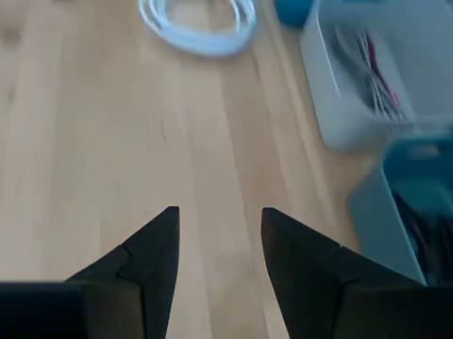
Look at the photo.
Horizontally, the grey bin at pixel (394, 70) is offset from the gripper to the right.
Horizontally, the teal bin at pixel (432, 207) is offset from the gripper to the right.
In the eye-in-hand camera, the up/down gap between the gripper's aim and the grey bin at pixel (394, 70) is 0.036 m up.
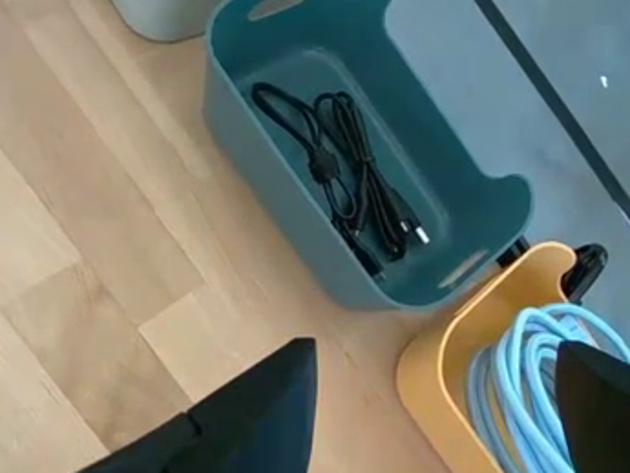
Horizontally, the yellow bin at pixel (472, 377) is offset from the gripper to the right.
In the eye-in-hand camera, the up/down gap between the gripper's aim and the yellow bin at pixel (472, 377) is 0.129 m down.
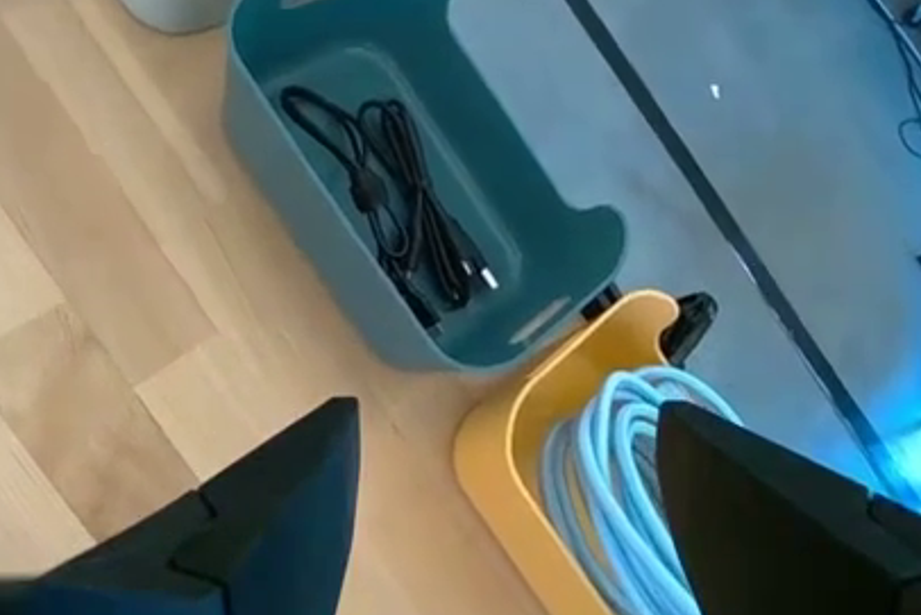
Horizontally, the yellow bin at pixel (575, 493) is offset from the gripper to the right.
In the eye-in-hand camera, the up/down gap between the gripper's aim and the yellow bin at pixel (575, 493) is 0.138 m down.
